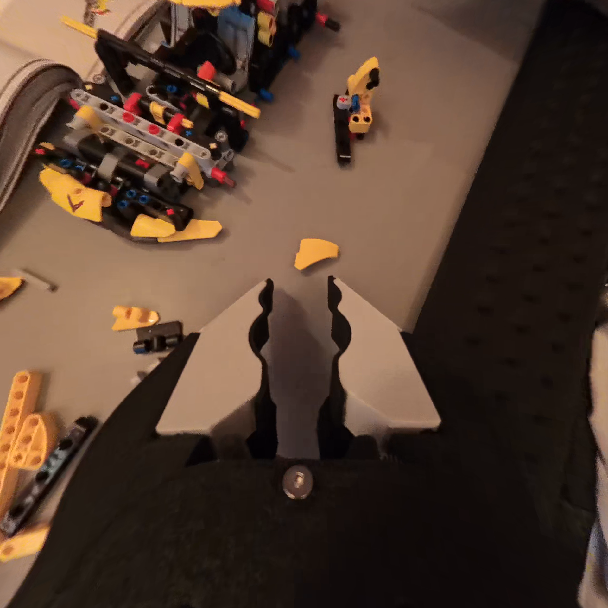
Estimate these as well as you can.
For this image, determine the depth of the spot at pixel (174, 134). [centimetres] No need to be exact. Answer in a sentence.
The spot at pixel (174, 134) is at a depth of 15 cm.
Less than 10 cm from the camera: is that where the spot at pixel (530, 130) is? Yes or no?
No
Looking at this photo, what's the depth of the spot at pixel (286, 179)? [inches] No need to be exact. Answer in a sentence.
The distance between the lens and the spot at pixel (286, 179) is 7 in.
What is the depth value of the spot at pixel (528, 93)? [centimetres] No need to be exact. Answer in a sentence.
The distance between the lens and the spot at pixel (528, 93) is 20 cm.
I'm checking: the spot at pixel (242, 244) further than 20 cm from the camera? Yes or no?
No
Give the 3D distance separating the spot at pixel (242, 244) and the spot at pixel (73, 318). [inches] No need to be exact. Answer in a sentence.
The distance separating the spot at pixel (242, 244) and the spot at pixel (73, 318) is roughly 4 in.
